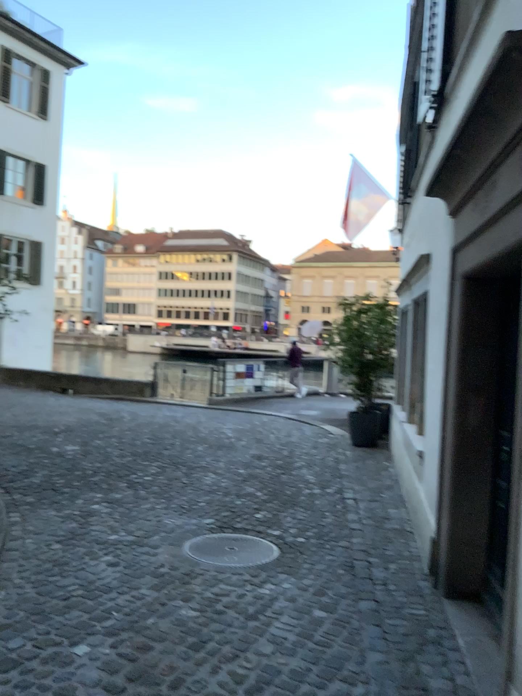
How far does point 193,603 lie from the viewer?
129 inches

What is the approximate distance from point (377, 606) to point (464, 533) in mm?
677

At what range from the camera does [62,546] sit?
3.99m

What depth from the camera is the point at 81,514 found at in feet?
15.3

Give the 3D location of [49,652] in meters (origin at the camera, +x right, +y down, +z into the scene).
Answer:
(-0.96, 1.42, 2.66)

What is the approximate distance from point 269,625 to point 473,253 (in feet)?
7.38

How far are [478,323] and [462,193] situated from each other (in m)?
0.80

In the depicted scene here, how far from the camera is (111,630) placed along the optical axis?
2.91 meters

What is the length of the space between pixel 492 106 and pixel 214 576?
9.98 ft

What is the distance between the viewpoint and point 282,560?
4070mm

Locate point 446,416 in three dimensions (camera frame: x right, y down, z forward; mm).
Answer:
(1176, 478, 3695)

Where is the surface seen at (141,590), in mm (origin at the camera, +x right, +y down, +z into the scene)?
(-693, 1458, 3412)

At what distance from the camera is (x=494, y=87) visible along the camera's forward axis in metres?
2.24

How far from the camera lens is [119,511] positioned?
4816mm

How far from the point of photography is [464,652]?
2.94 meters

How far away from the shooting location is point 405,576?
3.91 meters
